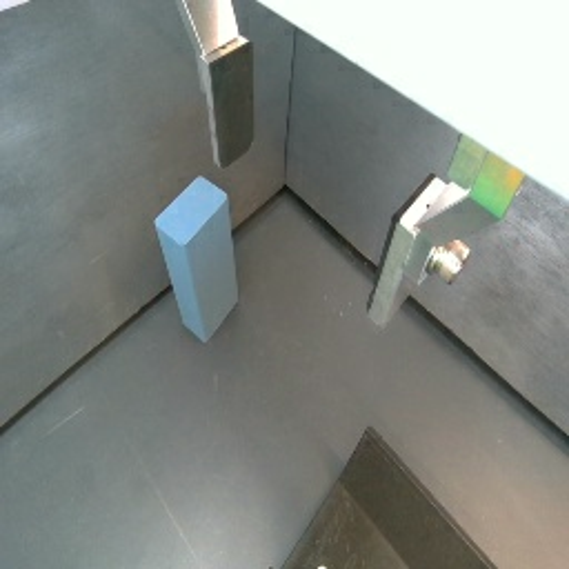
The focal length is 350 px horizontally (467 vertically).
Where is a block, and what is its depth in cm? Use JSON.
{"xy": [194, 232], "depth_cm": 24.8}
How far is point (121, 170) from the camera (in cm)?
31.6
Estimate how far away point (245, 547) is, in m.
0.245
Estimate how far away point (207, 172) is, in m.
0.360
